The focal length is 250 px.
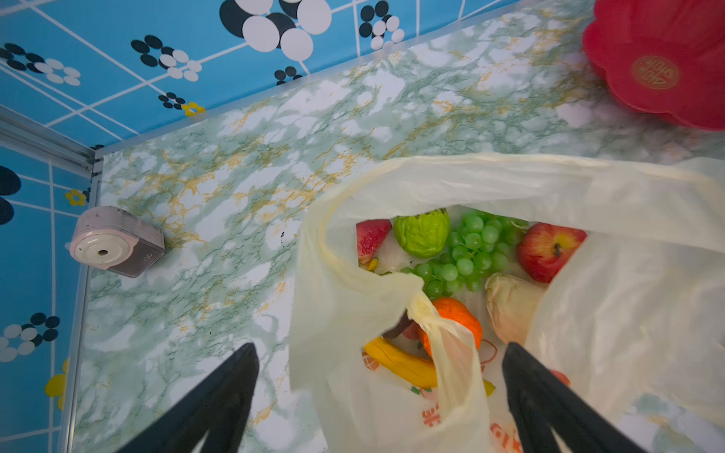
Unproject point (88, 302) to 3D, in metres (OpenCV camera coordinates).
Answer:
(-0.445, 0.132, 0.390)

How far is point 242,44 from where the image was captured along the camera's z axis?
1.385 feet

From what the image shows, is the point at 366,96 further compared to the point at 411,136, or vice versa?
the point at 366,96

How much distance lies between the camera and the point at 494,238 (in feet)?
0.944

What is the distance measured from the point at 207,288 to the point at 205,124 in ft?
0.916

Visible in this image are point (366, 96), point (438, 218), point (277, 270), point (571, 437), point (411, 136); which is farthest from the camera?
point (366, 96)

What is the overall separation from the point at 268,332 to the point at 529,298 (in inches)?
12.71

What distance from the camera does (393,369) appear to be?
0.935 feet

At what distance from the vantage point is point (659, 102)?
36.7 centimetres

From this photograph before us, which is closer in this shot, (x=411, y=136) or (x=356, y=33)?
(x=411, y=136)

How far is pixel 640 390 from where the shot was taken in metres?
0.158

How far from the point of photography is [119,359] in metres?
0.358

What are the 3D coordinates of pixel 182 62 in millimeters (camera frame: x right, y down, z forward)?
(-323, -228, 418)

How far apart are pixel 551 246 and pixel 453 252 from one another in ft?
0.330

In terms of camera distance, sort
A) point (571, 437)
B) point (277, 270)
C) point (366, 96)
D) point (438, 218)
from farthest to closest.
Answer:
point (366, 96) → point (277, 270) → point (438, 218) → point (571, 437)

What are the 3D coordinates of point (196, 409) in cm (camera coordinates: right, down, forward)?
(-4.6, 4.7, 6.4)

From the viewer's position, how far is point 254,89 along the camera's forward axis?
0.494 metres

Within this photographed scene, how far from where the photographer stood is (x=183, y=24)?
0.375m

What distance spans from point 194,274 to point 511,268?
0.446 metres

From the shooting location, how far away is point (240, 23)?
39.5cm

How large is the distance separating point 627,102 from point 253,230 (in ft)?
1.770

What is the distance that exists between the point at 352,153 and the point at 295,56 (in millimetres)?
215
